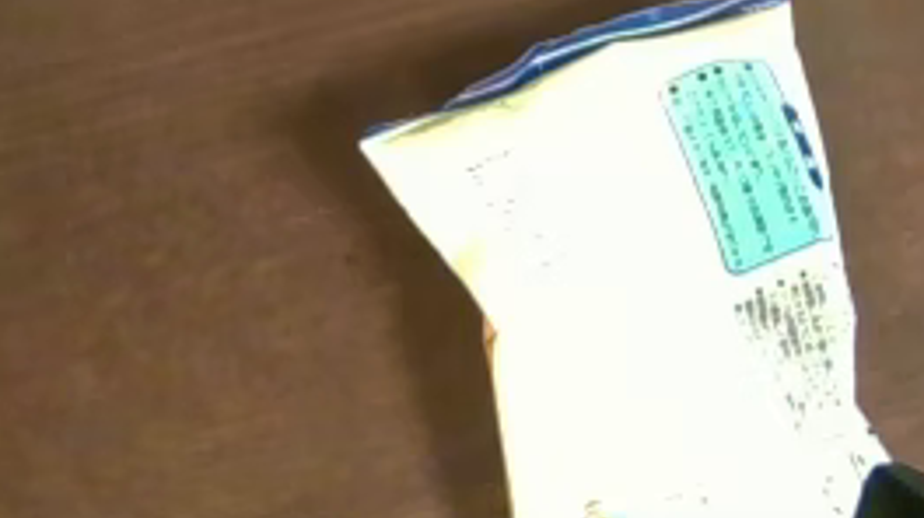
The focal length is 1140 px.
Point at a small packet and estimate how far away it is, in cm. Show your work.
Location: (607, 183)
Opposite edges: (503, 434), (852, 361)
Apparent size = sqrt((852 - 503)^2 + (434 - 361)^2) = 357 px
Physical size: about 9.5 cm
Distance from the camera = focal length * physical size / apparent size = 1140 * 9.5 / 357 = 30.3 cm
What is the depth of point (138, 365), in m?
0.368
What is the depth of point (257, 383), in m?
0.361
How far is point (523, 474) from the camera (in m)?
0.318
